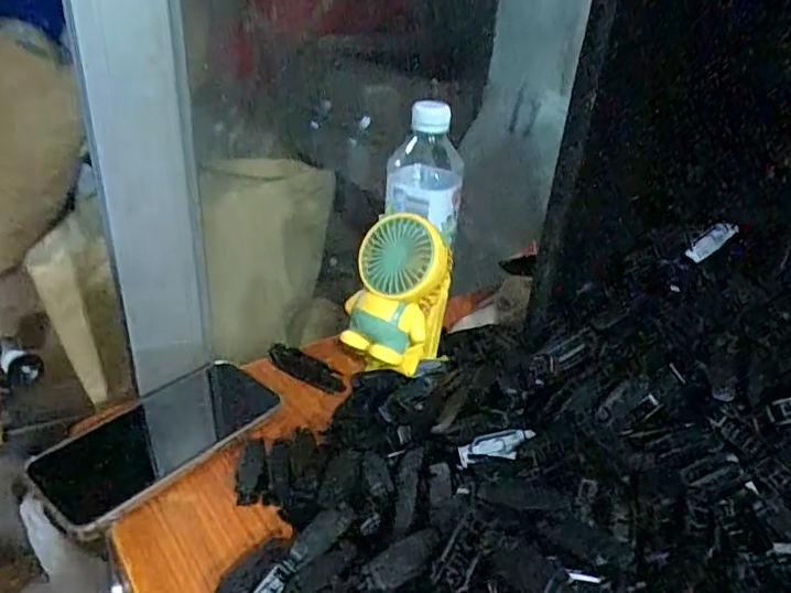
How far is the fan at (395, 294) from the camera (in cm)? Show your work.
Endpoints: (412, 213), (383, 369)
Actual span ≈ 12.3 cm
Span in pixels = √((412 − 383)² + (369 − 213)²) = 159 px
Focal length ≈ 620 px
Depth = focal length × actual span / span in pixels = 620 × 12.3 / 159 = 48.0 cm
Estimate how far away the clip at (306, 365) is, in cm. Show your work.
Endpoints: (269, 349), (346, 388)
Actual span ≈ 7.3 cm
Span in pixels = √((346 − 269)² + (388 − 349)²) = 86 px
Depth = focal length × actual span / span in pixels = 620 × 7.3 / 86 = 52.6 cm
